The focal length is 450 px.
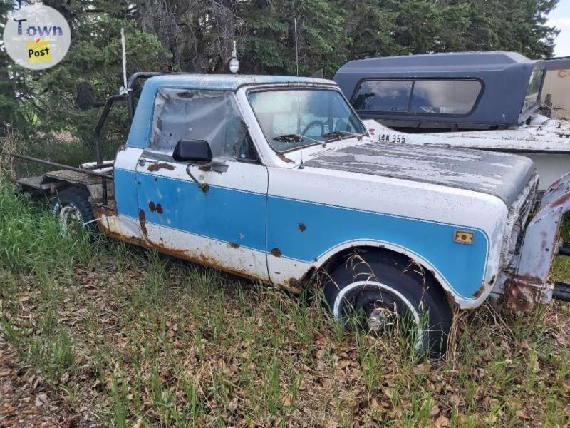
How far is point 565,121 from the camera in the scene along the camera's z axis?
6.96 meters

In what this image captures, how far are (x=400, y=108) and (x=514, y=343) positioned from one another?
4.70 m

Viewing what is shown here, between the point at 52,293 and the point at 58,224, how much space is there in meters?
1.40

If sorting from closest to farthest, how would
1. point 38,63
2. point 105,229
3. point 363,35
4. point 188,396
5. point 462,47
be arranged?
point 188,396, point 105,229, point 38,63, point 363,35, point 462,47

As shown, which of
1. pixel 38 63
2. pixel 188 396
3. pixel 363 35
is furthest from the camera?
pixel 363 35

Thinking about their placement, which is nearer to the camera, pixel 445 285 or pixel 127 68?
pixel 445 285

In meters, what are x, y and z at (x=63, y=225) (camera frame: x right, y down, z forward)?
(-2.44, 0.12, 4.98)

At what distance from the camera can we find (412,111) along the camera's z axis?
697cm

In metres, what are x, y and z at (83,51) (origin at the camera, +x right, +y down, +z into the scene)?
(-2.76, -2.22, 6.18)

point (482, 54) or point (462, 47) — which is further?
point (462, 47)

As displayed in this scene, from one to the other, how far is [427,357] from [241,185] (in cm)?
171

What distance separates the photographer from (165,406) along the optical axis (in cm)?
260

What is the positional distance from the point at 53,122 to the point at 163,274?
13.5 ft

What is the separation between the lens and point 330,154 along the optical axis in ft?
11.8

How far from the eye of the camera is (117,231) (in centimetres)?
435

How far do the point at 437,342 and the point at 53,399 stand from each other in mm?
2446

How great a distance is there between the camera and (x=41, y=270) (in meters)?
4.09

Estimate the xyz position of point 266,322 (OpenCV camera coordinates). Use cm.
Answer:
(-13, 79, 331)

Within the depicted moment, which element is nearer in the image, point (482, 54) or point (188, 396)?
point (188, 396)

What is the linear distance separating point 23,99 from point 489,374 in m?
7.59

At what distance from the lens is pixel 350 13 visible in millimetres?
12453

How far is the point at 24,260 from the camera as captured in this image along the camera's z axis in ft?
14.5

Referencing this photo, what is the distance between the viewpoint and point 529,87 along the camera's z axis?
6.48 meters
